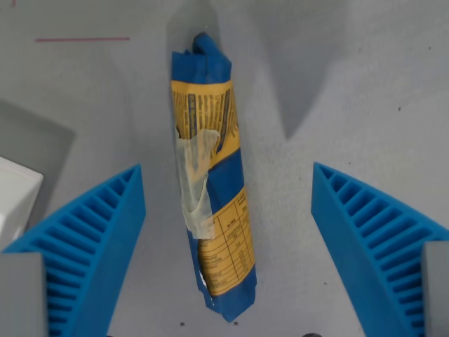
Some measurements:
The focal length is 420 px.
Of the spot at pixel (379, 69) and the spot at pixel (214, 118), the spot at pixel (214, 118) is higher.
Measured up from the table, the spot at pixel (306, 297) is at 0 mm.
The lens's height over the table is 215 mm.
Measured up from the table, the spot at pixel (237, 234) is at 24 mm.
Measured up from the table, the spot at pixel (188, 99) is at 32 mm.
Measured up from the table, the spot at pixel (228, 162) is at 17 mm.
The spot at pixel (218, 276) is 35 mm above the table.
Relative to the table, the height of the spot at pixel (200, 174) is 32 mm.
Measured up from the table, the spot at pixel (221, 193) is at 26 mm.
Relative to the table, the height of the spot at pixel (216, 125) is 29 mm.
